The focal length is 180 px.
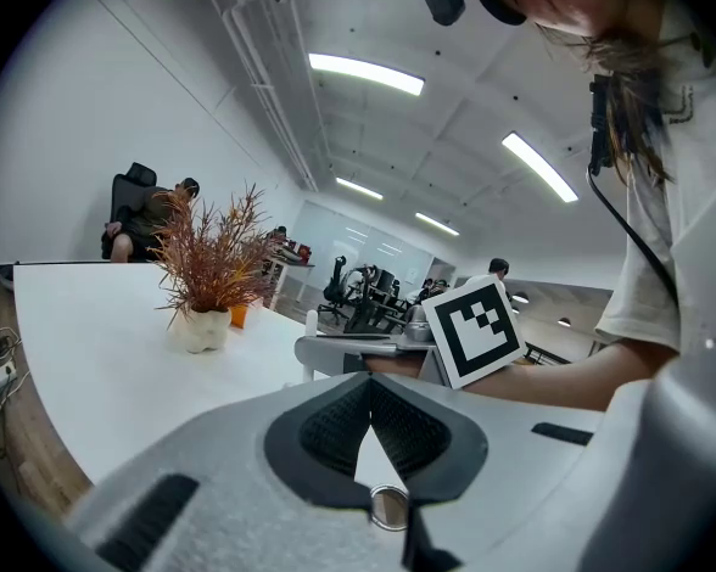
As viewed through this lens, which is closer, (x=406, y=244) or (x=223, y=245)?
(x=223, y=245)

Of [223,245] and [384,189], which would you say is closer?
[223,245]

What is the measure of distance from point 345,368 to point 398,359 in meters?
0.046

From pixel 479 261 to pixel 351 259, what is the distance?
370.2 cm

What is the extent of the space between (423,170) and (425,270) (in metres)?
2.729

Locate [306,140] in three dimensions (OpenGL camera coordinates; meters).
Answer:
(-1.262, 3.438, -3.621)

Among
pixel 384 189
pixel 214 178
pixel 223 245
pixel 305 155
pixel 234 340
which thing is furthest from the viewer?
pixel 384 189

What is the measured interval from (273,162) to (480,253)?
5818 mm

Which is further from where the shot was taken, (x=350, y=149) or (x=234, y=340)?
(x=350, y=149)

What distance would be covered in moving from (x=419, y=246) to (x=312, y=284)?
3341 mm

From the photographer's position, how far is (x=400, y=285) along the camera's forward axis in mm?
5226

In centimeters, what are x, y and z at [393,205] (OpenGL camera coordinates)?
(106.3, 244.1, -518.8)

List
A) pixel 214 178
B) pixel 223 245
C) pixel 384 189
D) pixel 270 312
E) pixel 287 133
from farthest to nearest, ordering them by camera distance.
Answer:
pixel 384 189
pixel 287 133
pixel 214 178
pixel 270 312
pixel 223 245

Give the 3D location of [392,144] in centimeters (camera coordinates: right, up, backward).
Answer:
(70.9, 303.7, -330.5)

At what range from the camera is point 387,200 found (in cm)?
519.0

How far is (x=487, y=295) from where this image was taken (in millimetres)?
120

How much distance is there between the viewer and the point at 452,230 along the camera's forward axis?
4.147m

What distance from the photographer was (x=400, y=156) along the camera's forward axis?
359.4 centimetres

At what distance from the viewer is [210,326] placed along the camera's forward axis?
0.262 m

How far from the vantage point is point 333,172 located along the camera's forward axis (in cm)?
416.4

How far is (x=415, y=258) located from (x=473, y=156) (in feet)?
10.095

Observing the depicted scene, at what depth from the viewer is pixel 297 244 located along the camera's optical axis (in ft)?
10.348

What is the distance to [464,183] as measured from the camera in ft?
11.220
